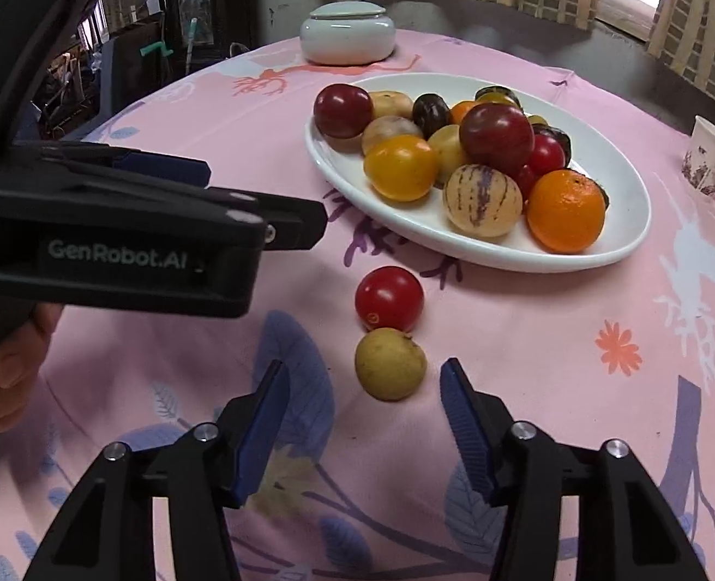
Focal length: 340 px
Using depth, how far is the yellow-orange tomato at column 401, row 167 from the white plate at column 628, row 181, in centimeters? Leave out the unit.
18.7
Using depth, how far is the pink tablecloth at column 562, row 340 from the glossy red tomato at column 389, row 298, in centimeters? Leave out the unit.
9.2
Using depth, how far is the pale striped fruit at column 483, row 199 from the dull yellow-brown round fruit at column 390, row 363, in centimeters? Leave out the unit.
8.6
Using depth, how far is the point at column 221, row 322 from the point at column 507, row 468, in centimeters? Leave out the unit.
13.9
